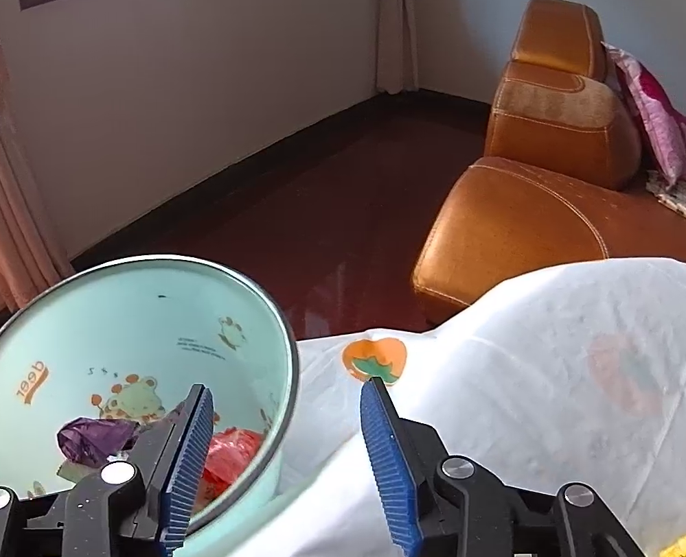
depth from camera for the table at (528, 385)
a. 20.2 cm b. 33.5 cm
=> a. 20.2 cm
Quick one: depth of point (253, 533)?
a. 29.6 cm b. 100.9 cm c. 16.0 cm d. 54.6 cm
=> c. 16.0 cm
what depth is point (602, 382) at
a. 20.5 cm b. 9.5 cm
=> a. 20.5 cm
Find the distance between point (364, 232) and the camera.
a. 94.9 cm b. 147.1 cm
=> b. 147.1 cm
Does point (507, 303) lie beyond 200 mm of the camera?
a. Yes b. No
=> a. Yes
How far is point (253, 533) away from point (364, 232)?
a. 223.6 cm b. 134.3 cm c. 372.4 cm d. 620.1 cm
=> b. 134.3 cm
